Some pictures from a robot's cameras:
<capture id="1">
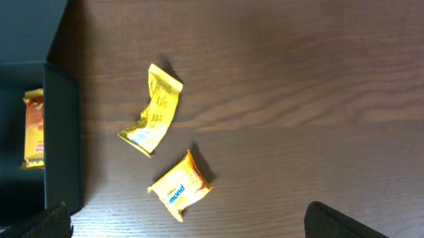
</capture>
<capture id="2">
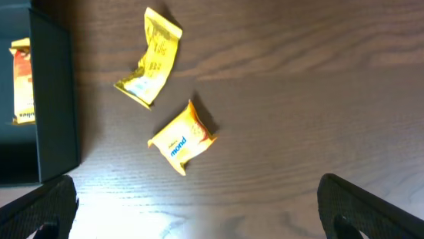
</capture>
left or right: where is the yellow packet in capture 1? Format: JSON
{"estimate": "left"}
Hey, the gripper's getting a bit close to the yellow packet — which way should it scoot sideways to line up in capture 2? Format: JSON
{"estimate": "left"}
